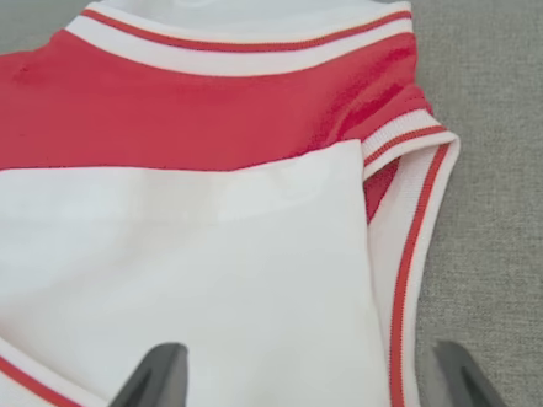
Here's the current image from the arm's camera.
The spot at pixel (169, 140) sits 23.5cm from the camera.
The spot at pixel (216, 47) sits 25.0cm from the camera.
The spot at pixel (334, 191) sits 19.7cm from the camera.
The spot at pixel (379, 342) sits 16.6cm from the camera.
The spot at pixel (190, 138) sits 23.3cm from the camera.
